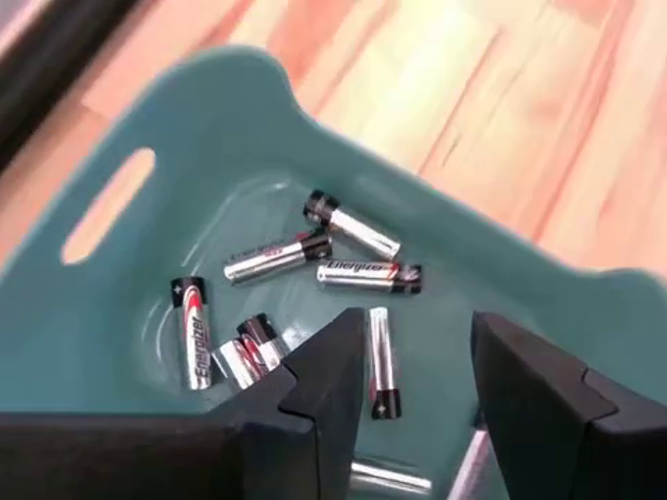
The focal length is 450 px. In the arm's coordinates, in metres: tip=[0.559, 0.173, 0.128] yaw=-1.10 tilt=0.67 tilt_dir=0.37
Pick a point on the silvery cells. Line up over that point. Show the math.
Silvery cells: pixel (296, 253)
Where the gripper would land: (387, 363)
Gap right in the picture ≈ -0.042 m
Gap up in the picture ≈ 0.047 m
Picture right, in the arm's axes = (cos(yaw), sin(yaw)) = (cos(-1.10), sin(-1.10)) = (0.454, -0.891)
Picture up, in the arm's axes = (-sin(yaw), cos(yaw)) = (0.891, 0.454)
Move = gap right · picture right + gap up · picture up = -0.042 · (0.454, -0.891) + 0.047 · (0.891, 0.454) = (0.023, 0.059) m
Target = tip + move = (0.559, 0.173) + (0.023, 0.059) = (0.582, 0.232) m
Distance to move = √(0.023² + 0.059²) = 0.063 m
Already lined up (within 0.02 m)? 0.063 ≥ 0.02, so no
